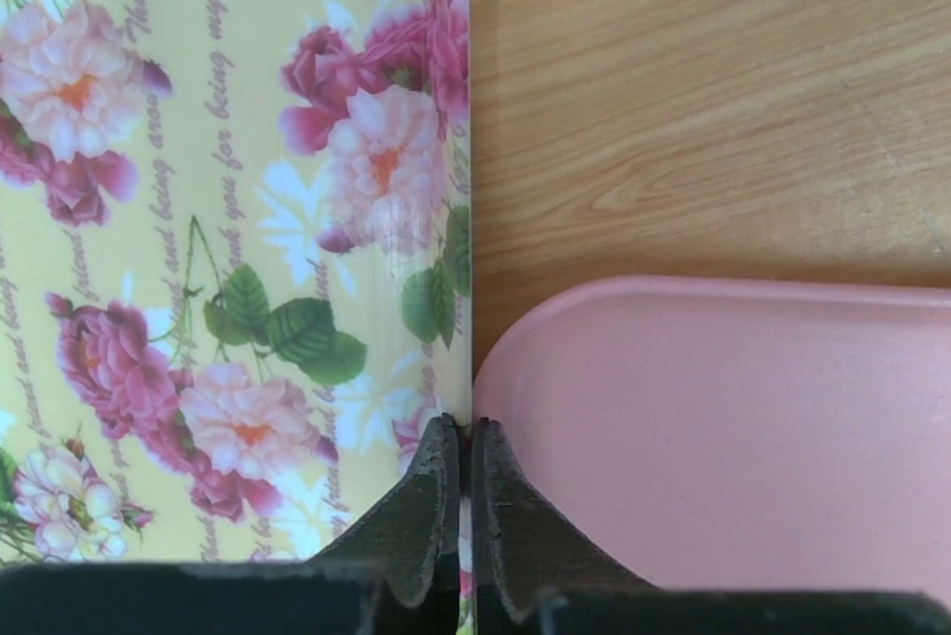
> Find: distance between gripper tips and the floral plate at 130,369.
roughly 82mm
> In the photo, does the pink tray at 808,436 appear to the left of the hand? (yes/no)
no
